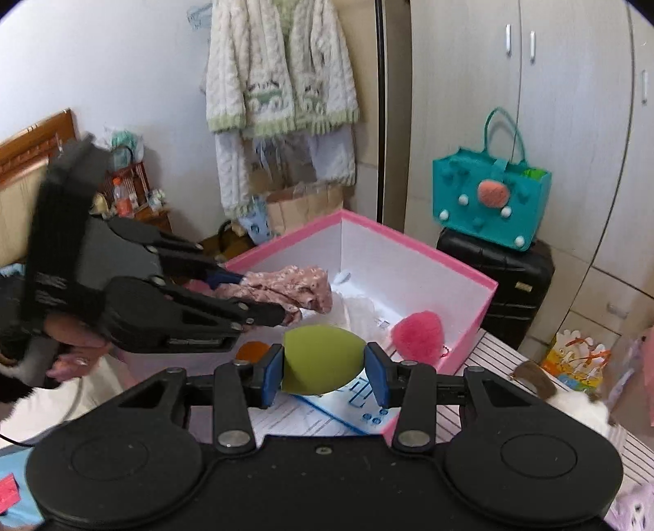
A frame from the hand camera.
Q1. how far apart the surface at (514,190) and the green sponge at (323,359)
A1. ~71.7 centimeters

Q2. How far is the surface at (552,356) from me, looking through this camera?
A2. ~81.9 centimeters

Q3. Estimate the camera's range to the green sponge at (323,359).
A3. ~13.6 centimeters

Q4. am i right that the surface at (468,381) is further from camera than the surface at (394,505)
A4. yes

Q5. How far off is the surface at (394,505) from the surface at (552,356)?
A5. ~113.0 centimeters

